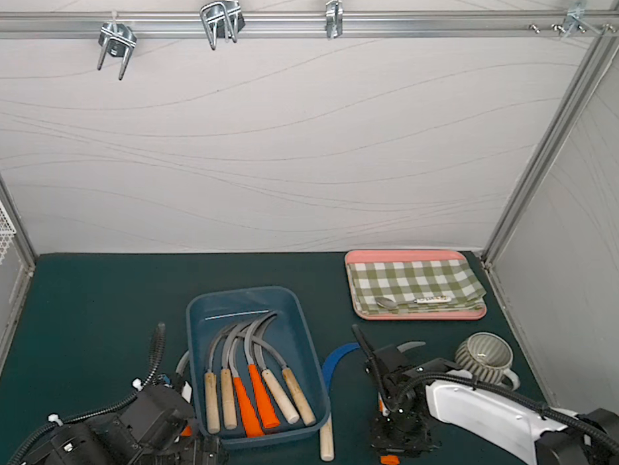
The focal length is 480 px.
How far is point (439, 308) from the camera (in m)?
1.135
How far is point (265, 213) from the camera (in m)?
1.170
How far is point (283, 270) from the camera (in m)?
1.189
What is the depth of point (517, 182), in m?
1.109
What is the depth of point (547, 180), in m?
1.061
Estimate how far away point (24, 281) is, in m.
1.240
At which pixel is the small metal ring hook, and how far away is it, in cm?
(335, 24), 79.1 cm
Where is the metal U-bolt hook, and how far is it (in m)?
(221, 19), 0.781 m
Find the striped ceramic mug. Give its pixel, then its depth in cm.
(492, 353), 102.5 cm
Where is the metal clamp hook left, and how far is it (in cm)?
(116, 38), 81.2 cm
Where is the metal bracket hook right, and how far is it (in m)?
(575, 15), 0.780 m
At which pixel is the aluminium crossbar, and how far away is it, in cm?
(602, 22), 80.8 cm
